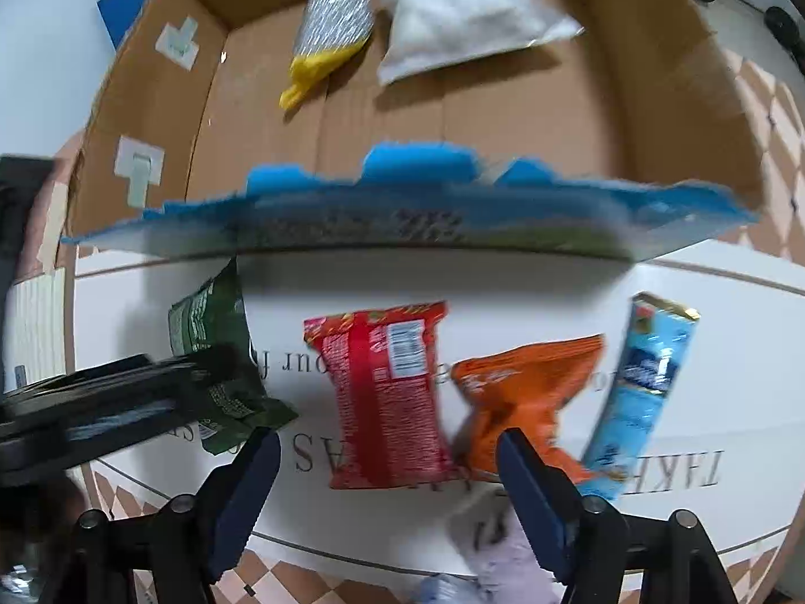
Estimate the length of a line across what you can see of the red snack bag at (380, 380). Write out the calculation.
Physical size ≈ 10.9 cm
Edges: (374, 309), (391, 488)
Size in pixels = √((391 − 374)² + (488 − 309)²) = 180 px
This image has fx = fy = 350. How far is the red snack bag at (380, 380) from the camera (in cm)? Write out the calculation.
Depth = focal length × physical size ÷ size in pixels = 350 × 10.9 ÷ 180 = 21.2 cm
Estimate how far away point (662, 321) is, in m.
0.152
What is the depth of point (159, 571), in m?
0.046
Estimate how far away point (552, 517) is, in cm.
6.6
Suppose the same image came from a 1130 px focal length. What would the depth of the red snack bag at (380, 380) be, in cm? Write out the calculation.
Depth = focal length × physical size ÷ size in pixels = 1130 × 10.9 ÷ 180 = 68.4 cm
